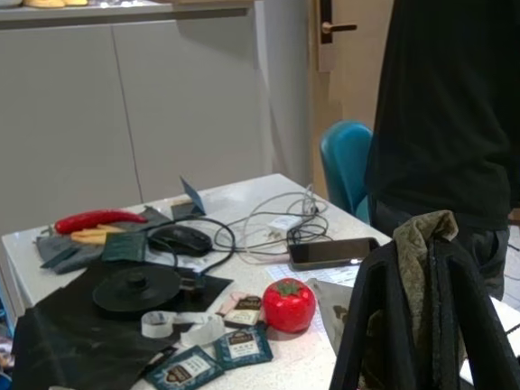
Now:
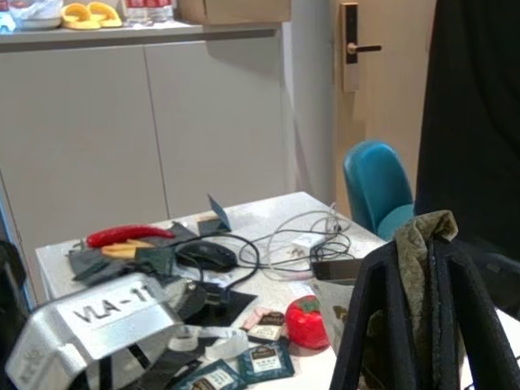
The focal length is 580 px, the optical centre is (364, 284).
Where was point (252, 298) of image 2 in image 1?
[228, 282]
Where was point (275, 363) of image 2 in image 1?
[253, 348]
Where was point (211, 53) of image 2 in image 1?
[182, 33]
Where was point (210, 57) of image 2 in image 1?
[181, 36]
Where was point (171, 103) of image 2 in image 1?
[142, 84]
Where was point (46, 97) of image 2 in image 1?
[10, 79]
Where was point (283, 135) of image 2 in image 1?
[257, 117]
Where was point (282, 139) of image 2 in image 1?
[257, 121]
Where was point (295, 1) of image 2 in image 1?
out of view
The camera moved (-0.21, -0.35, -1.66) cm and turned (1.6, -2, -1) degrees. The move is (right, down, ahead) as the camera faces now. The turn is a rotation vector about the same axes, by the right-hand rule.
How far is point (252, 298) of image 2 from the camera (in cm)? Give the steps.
Same point in image 1: (228, 282)
Lens distortion: small
With the camera's turn undone = (228, 282) rotated by (-1.6, 2, 1) degrees = (249, 296)
Disparity in x = 249 - 252 = -3 px, too small to triangulate
Estimated depth ≈ 103.0 cm
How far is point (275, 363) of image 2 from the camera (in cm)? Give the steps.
Same point in image 1: (253, 348)
Lens distortion: small
With the camera's turn undone = (253, 348) rotated by (-1.6, 2, 1) degrees = (272, 362)
Disparity in x = 272 - 275 = -3 px, too small to triangulate
Estimated depth ≈ 84.2 cm
